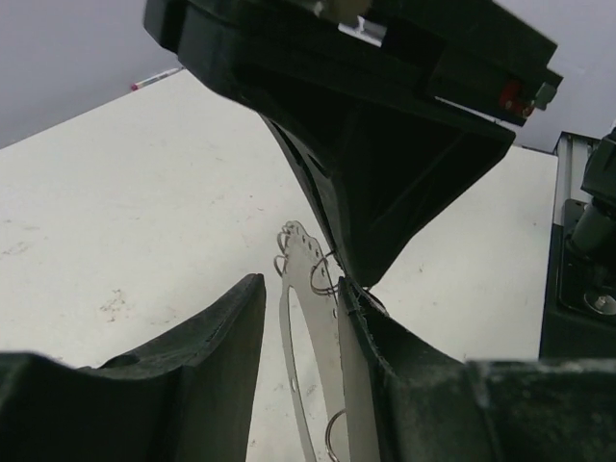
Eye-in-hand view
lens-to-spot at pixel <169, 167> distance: 559 millimetres
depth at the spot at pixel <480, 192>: 537 millimetres
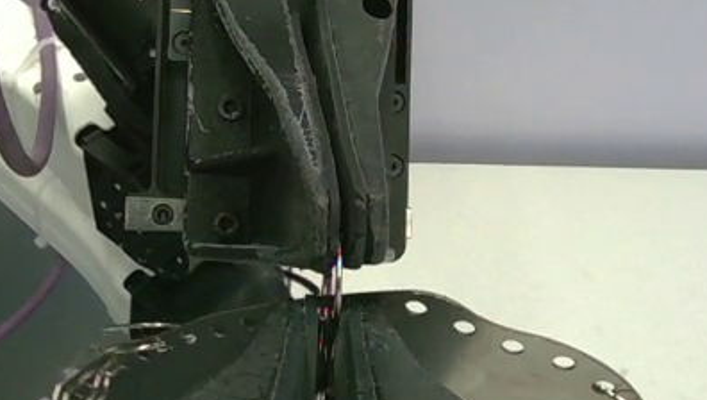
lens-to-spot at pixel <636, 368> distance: 559 millimetres
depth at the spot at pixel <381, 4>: 196 millimetres
